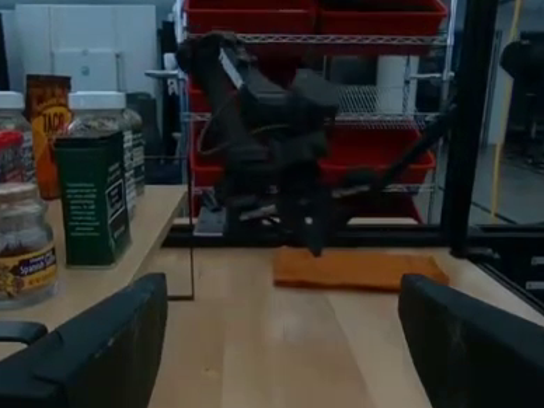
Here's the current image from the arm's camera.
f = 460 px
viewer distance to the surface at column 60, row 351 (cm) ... 6.5
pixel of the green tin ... column 90, row 191
